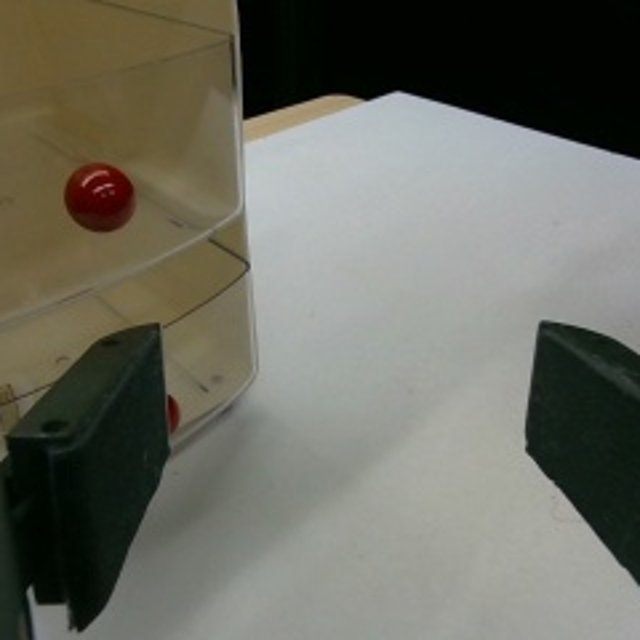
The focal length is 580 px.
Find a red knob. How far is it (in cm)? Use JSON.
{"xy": [100, 196], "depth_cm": 14.2}
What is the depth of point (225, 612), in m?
0.200
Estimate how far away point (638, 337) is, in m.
0.312
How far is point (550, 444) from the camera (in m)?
0.091
